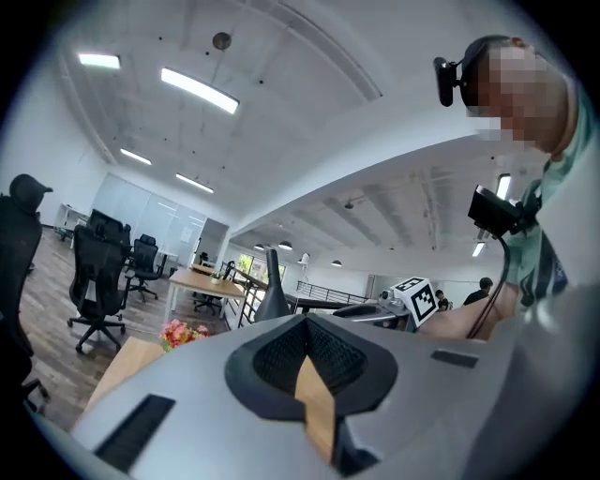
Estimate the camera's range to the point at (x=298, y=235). 7.45 m.
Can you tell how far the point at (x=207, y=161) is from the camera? 3.58 m.
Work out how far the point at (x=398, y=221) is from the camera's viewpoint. 4.15 m.
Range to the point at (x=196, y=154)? 3.27 m.
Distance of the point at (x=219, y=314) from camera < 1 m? No.
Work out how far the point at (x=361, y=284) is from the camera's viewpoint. 6.67 m.
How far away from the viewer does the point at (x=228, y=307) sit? 2.79 m.
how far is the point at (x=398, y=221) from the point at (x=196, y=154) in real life 6.77 m.
